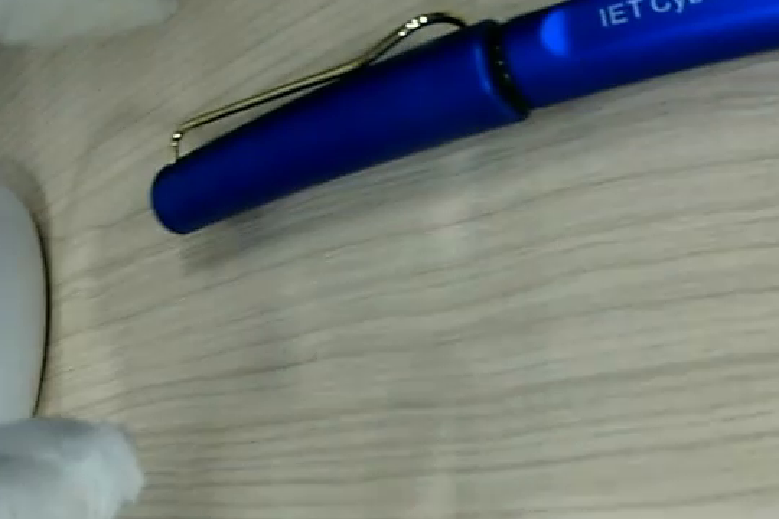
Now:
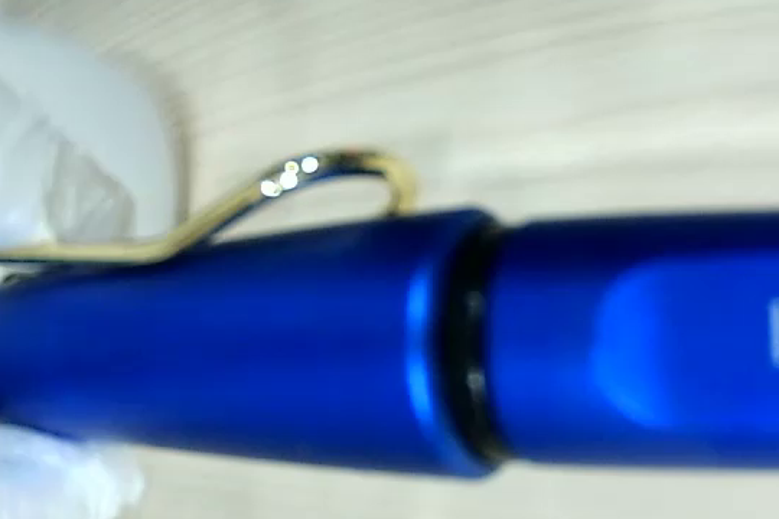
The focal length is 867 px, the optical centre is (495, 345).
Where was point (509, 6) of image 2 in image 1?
[210, 80]
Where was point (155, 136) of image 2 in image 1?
[6, 236]
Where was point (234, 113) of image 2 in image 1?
[60, 205]
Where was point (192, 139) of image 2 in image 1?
[39, 231]
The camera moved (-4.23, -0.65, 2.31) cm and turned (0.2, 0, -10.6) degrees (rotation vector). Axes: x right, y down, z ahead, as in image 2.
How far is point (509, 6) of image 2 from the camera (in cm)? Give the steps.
In image 1: (210, 80)
Lens distortion: too large to triangulate
Depth ≈ 11.3 cm
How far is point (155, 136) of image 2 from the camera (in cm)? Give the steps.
In image 1: (6, 236)
Lens distortion: too large to triangulate
Depth ≈ 13.4 cm
